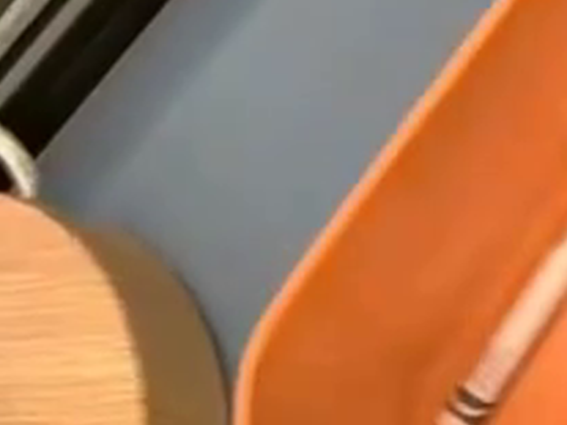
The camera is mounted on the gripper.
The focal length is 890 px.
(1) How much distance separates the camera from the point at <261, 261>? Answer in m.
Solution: Around 0.241 m.
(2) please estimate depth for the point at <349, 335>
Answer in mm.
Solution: Maybe 172 mm.
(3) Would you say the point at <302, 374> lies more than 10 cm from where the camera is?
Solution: yep
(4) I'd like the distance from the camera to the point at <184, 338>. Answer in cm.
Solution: 23.0 cm, roughly.
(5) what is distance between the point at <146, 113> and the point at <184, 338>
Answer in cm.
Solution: roughly 7.6 cm
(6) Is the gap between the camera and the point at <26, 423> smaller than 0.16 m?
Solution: nope
